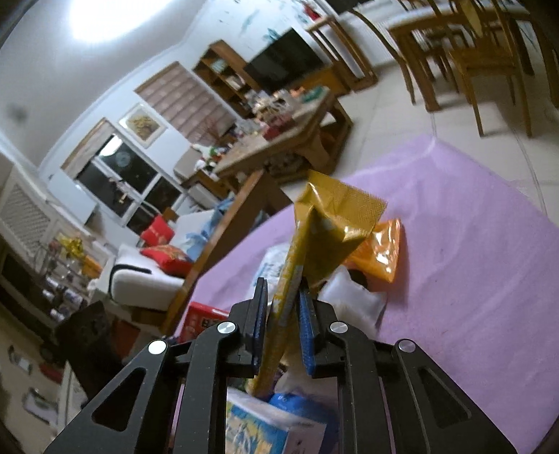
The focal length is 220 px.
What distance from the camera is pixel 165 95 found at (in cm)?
325.5

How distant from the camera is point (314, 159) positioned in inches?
64.39

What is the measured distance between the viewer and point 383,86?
6.993 feet

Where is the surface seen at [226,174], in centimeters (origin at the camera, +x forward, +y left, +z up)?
(241.9, 60.1, 59.8)

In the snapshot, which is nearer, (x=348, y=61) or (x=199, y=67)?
(x=348, y=61)

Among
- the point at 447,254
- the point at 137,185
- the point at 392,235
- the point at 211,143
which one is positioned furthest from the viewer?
the point at 211,143

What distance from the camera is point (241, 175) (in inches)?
98.72

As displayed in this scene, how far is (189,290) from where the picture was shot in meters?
0.78

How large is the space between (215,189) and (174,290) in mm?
2262

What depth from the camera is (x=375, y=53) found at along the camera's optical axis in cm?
221.5

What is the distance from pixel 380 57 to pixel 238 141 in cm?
238.3

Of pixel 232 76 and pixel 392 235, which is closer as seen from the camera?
pixel 392 235

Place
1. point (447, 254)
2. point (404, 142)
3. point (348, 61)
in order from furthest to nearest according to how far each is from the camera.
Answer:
point (348, 61) → point (404, 142) → point (447, 254)

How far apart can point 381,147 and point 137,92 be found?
4094 millimetres

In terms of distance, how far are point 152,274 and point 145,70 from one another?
14.194 feet

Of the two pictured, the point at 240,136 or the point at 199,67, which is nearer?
the point at 240,136

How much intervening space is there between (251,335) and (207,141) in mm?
4301

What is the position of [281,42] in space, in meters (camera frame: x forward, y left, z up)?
(2.468, -0.029, 2.737)

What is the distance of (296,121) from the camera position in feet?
5.35

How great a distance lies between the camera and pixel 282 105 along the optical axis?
191.4cm

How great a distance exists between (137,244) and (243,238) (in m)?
3.03

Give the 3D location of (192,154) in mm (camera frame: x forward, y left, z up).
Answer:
(3504, 1501, 1249)

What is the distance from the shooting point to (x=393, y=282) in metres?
0.19
